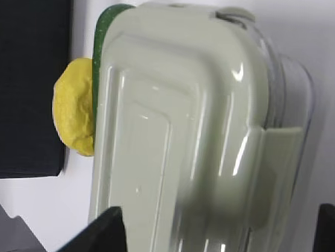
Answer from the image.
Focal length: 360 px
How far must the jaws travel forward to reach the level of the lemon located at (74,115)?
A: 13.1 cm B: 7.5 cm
A
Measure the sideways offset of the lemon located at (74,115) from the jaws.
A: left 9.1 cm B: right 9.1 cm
A
